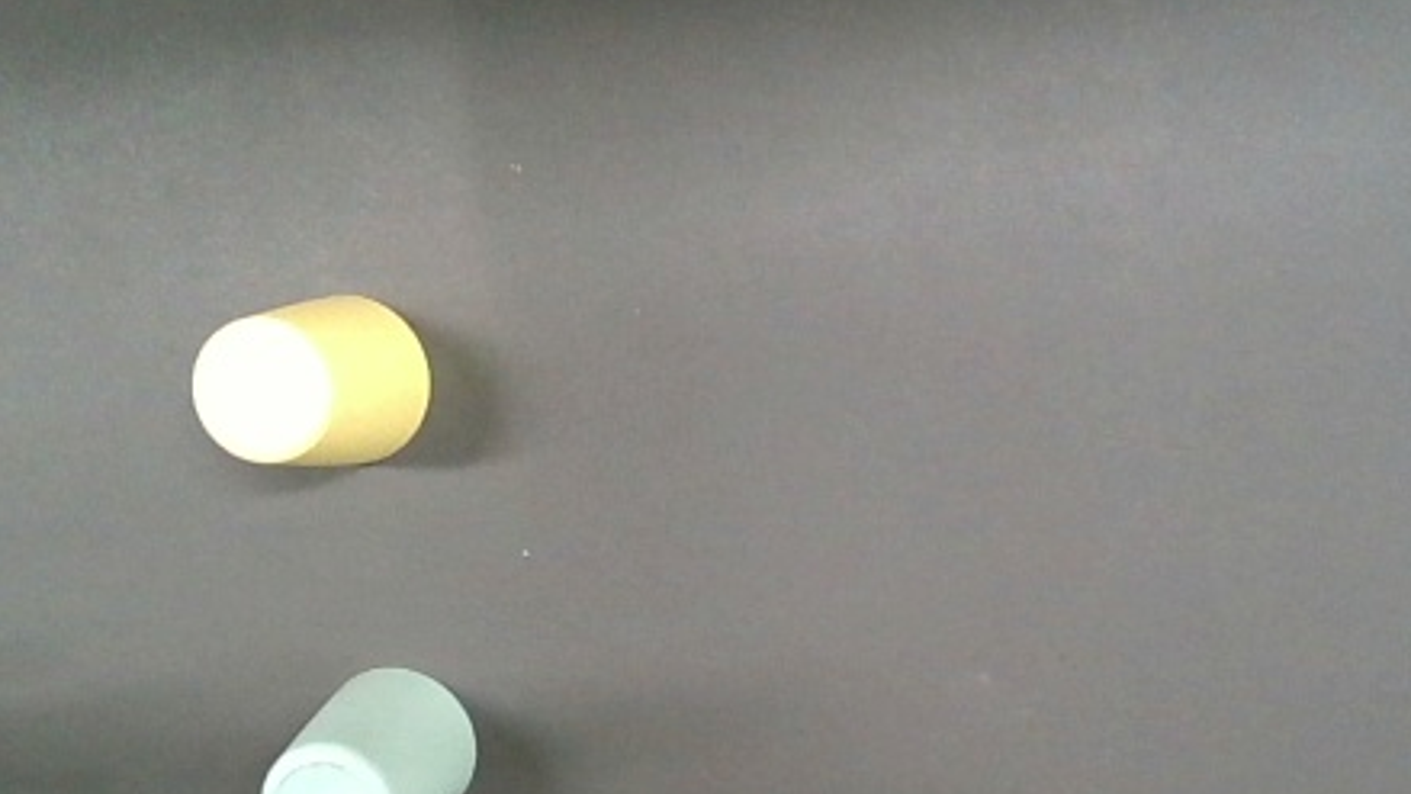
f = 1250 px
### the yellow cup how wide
6.9 centimeters

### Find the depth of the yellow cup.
47.9 centimeters

